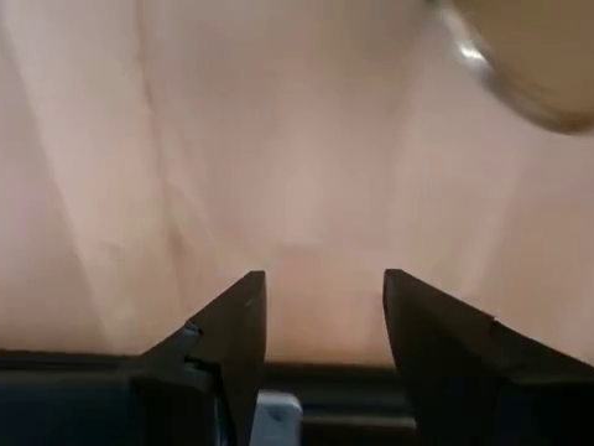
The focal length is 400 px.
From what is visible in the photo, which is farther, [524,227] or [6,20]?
[524,227]

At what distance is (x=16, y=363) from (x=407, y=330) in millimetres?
222

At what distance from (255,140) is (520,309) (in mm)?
146

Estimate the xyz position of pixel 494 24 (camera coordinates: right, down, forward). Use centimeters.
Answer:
(6.3, -6.4, 13.0)

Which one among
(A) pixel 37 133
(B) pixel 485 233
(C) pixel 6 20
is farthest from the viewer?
(B) pixel 485 233

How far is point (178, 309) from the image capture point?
19.7cm

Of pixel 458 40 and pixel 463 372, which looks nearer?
pixel 463 372

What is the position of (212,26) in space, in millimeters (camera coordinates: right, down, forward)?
(-28, -65, 131)

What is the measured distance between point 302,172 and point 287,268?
0.047 meters

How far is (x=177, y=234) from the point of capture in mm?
174

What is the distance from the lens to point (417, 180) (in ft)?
0.522

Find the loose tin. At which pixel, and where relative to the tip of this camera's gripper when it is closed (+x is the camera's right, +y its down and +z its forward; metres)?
(557, 62), offset (0.080, -0.072, 0.027)

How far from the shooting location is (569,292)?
0.187 m

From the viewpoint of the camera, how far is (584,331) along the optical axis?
0.199 m

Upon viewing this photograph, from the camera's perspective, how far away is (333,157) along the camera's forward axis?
0.508 ft

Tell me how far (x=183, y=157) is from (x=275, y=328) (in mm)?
98

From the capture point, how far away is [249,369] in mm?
80

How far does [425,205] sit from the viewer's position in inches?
6.50
